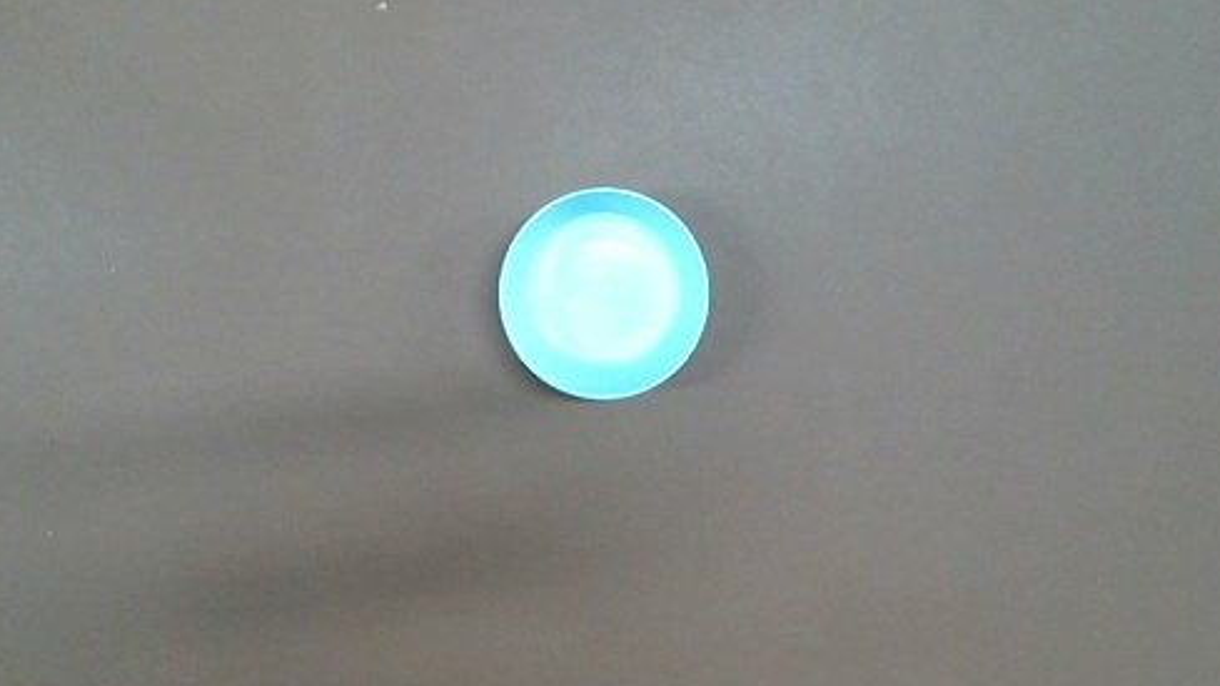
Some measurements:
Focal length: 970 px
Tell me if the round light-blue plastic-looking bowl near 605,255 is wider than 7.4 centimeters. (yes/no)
yes
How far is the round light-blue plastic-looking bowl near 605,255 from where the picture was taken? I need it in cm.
about 58.1 centimeters
